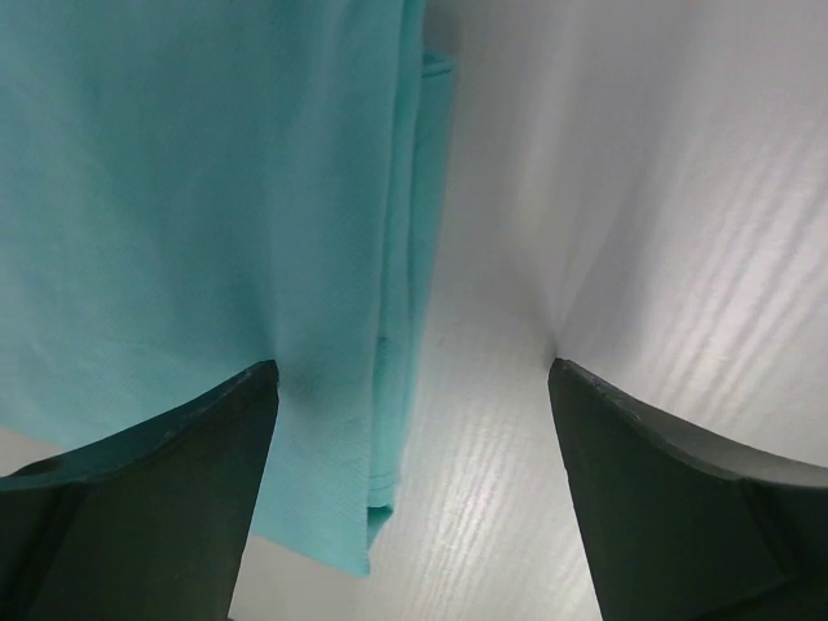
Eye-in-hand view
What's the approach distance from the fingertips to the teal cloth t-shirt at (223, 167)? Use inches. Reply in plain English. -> Around 1.6 inches forward.
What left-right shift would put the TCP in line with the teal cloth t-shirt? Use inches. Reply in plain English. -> 2.1 inches to the left, roughly.
